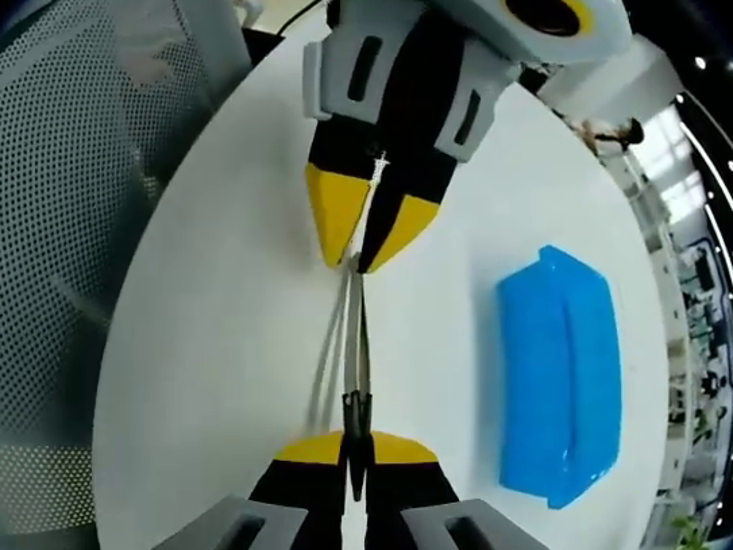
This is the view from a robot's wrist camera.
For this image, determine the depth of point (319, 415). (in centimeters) Approximately 12.4 cm
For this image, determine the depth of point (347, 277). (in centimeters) Approximately 15.6 cm
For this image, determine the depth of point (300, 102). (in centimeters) Approximately 19.8 cm
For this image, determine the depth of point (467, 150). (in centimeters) Approximately 11.7 cm
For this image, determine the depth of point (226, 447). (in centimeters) Approximately 10.1 cm
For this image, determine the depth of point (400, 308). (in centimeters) Approximately 16.1 cm
